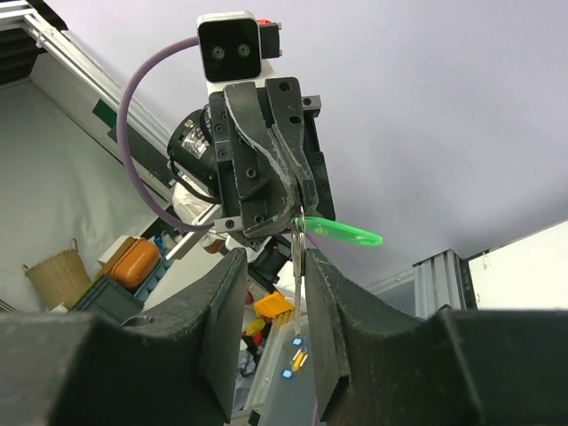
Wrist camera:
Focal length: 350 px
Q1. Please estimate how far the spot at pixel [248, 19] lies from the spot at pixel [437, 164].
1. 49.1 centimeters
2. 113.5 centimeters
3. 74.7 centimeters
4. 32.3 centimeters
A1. 1. 49.1 centimeters

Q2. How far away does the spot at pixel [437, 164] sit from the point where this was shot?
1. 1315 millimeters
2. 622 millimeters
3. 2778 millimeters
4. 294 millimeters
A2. 2. 622 millimeters

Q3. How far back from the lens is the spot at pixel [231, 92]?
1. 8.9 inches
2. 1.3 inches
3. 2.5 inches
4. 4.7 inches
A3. 1. 8.9 inches

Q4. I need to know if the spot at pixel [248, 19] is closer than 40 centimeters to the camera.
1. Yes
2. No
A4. 1. Yes

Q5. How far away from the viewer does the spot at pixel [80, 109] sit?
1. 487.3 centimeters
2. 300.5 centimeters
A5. 2. 300.5 centimeters

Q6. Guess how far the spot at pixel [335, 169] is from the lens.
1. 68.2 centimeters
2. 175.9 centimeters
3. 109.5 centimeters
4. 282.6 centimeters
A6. 1. 68.2 centimeters

